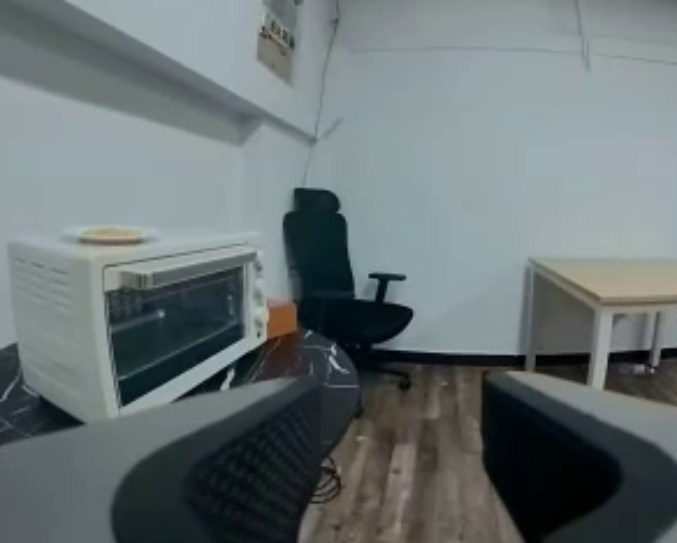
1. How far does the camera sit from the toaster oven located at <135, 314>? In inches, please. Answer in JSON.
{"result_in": 19.1}
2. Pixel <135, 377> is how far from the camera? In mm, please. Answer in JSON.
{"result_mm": 493}
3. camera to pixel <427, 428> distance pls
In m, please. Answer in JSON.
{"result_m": 1.625}
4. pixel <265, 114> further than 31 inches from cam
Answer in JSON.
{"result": true}
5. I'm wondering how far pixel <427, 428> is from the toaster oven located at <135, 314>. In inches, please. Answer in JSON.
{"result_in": 59.4}
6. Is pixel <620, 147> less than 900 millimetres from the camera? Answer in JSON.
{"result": false}
